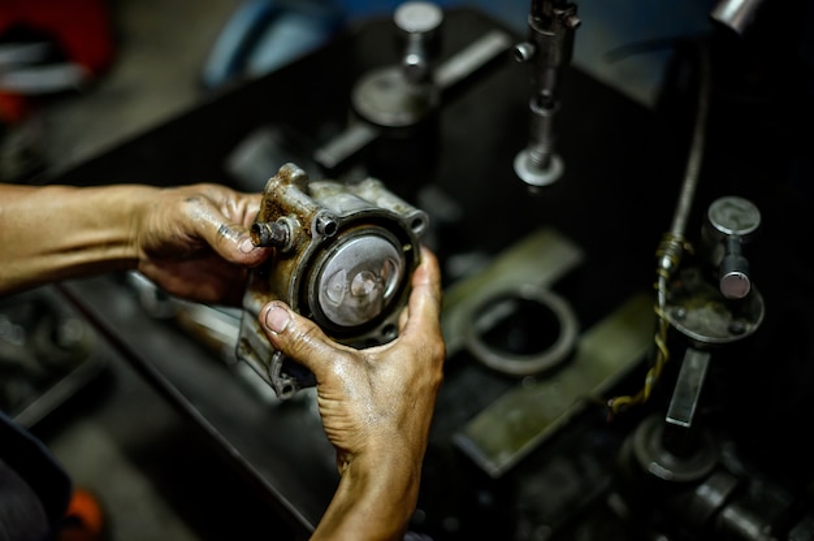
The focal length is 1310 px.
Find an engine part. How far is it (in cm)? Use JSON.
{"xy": [328, 265], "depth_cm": 90.3}
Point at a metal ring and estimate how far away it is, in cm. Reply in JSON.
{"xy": [515, 359], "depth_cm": 116.2}
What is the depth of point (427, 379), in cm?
93.7
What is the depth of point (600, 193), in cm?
124.8
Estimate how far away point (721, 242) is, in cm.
94.7
